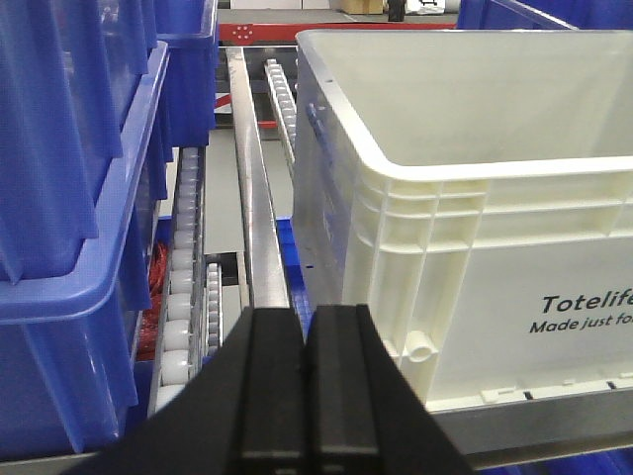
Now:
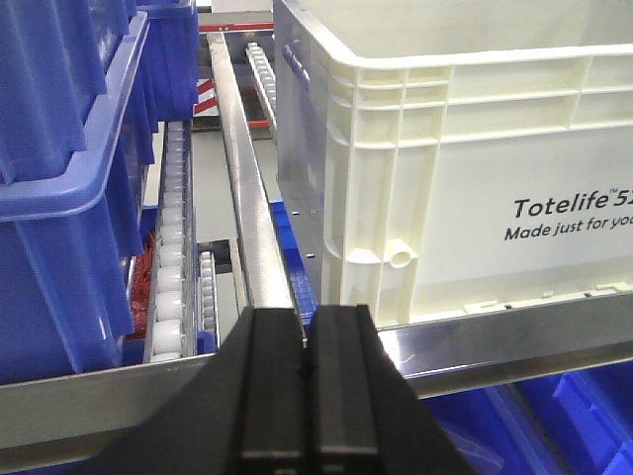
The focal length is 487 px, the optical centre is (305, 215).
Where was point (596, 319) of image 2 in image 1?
[617, 408]
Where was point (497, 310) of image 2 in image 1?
[517, 399]
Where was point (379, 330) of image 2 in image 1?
hidden
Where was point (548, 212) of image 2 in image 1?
[577, 308]
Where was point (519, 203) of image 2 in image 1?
[548, 299]
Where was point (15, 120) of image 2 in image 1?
[25, 222]
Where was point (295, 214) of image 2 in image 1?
[308, 266]
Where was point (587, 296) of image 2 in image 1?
[611, 387]
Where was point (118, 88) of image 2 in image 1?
[134, 148]
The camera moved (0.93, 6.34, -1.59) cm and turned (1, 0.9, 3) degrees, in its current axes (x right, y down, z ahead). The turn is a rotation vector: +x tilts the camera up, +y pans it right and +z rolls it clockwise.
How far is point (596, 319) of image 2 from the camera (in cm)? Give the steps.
In image 1: (617, 408)
Lens distortion: small
Corrected for the turn = (617, 408) rotated by (-1, -0.9, -3) degrees = (618, 400)
Parallax in y = 400 - 319 = 81 px
Pixels from centre = 400 - 215 = 185 px
Depth = (focal length · move down - pixels from centre · move ahead) / parallax = (487 · 6.34 - 185 · (-1.59)) / 81 = (3087.58 - (-294.15)) / 81 = 3381.73 / 81 = 41.7 cm
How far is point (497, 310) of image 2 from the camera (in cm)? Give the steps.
In image 1: (517, 399)
Lens distortion: small
Corrected for the turn = (517, 399) rotated by (-1, -0.9, -3) degrees = (519, 396)
Parallax in y = 396 - 310 = 86 px
Pixels from centre = 396 - 215 = 181 px
Depth = (focal length · move down - pixels from centre · move ahead) / parallax = (487 · 6.34 - 181 · (-1.59)) / 86 = (3087.58 - (-287.79)) / 86 = 3375.37 / 86 = 39.2 cm
